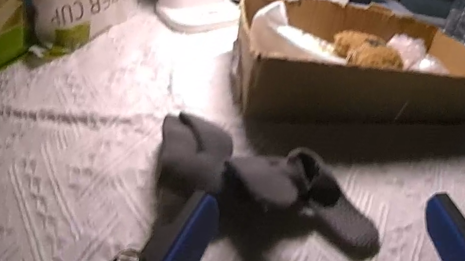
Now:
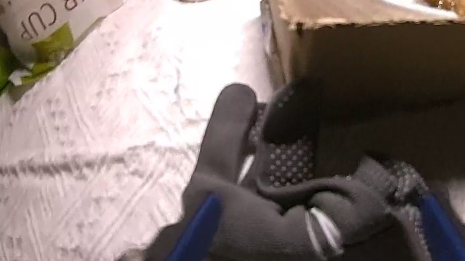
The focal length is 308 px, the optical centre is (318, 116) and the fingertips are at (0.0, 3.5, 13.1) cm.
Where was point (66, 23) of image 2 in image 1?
[88, 21]
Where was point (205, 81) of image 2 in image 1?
[188, 86]
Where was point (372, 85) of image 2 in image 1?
[293, 98]
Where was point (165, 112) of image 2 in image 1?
[160, 99]
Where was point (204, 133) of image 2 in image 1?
[186, 113]
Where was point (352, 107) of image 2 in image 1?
[280, 112]
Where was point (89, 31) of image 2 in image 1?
[100, 33]
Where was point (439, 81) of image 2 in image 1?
[335, 103]
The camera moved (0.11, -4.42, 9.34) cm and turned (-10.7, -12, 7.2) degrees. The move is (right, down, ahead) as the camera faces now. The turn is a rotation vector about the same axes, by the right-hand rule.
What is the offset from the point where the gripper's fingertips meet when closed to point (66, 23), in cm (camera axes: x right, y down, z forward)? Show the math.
Match in image 1: (88, 21)
Lens distortion: large, but it has little effect on this depth
Without the rotation = (88, 21) rotated by (10.7, 12, -7.2) degrees = (153, -5)
Disparity in x = 153 − 66 = 87 px
Pixels from centre = 153 − 318 = -165 px
Depth = (focal length × move right − pixels from centre × move ahead) ÷ disparity = (308 × 0.11 − (-165) × 9.34) ÷ 87 = (33.88 − (-1541.1)) ÷ 87 = 1574.98 ÷ 87 = 18.1 cm
Right of the camera ≈ -20.8 cm
Down from the camera ≈ -7.7 cm
From the fingertips = (right, down, depth) − fingertips = (-20.8, -7.7, 18.1) − (0.0, 3.5, 13.1) = (-20.8, -11.2, 5.0) cm
Between the fingers? no
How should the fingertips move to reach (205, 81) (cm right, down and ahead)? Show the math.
Match in image 1: (188, 86)
Lens distortion: too large to triangulate
Depth by eye ≈ 17.4 cm
Right of the camera ≈ -6.8 cm
Down from the camera ≈ -2.1 cm
From the fingertips = (right, down, depth) − fingertips = (-6.8, -2.1, 17.4) − (0.0, 3.5, 13.1) = (-6.8, -5.6, 4.3) cm
Between the fingers? no
